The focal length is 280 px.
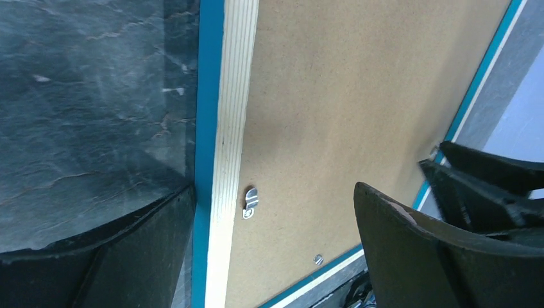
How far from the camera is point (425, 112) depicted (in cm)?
28.7

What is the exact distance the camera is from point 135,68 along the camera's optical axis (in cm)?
10.7

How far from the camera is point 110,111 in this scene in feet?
0.36

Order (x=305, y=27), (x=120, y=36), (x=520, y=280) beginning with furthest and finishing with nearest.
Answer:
(x=305, y=27)
(x=120, y=36)
(x=520, y=280)

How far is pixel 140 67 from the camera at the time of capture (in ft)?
0.35

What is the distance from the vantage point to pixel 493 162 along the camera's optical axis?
11.30 inches

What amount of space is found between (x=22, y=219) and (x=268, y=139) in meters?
0.12

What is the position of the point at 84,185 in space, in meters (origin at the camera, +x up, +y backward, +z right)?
(-0.013, -0.116, -0.081)

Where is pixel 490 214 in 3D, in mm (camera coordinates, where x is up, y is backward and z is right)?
(-54, -249, 194)

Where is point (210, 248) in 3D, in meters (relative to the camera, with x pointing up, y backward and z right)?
(-0.057, -0.168, -0.040)

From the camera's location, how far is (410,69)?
0.23m

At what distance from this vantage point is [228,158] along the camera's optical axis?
14.7cm

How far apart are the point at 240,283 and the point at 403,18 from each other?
0.23 metres

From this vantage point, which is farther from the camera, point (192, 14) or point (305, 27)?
point (305, 27)

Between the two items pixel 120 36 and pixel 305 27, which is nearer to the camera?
pixel 120 36

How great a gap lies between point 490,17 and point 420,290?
0.33 meters

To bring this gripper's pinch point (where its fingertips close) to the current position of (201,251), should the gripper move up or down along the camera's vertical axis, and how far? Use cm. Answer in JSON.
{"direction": "down", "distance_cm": 4.1}

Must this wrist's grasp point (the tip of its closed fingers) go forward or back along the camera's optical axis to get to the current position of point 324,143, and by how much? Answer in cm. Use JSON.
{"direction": "forward", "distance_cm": 5.1}

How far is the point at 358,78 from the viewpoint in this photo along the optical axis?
19.2 cm

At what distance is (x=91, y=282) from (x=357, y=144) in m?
0.20

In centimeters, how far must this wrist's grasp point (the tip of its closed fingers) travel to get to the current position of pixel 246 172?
2.3

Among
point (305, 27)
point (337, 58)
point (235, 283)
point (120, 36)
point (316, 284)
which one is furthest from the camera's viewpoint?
point (316, 284)

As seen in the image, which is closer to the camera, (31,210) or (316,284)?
(31,210)

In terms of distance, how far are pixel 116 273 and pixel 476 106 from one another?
490 millimetres

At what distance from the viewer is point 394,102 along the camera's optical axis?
9.36 inches

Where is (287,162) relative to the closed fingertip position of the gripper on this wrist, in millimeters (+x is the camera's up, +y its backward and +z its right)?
(14, -35, 9)

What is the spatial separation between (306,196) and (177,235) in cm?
11.9
